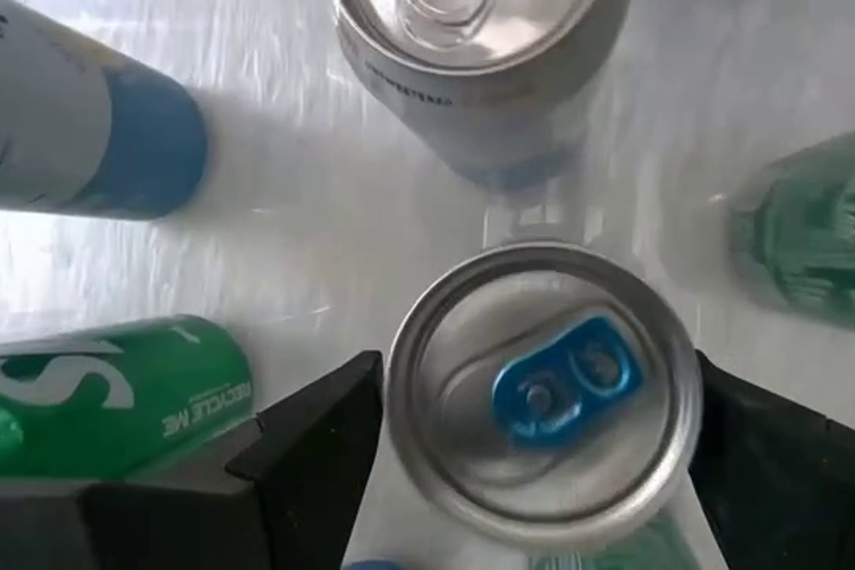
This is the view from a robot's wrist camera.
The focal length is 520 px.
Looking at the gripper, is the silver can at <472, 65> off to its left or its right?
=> Left
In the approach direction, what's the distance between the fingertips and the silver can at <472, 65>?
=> 0.5 in
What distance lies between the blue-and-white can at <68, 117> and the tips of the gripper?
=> 6.5 in
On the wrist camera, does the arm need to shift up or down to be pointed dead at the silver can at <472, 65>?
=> Up
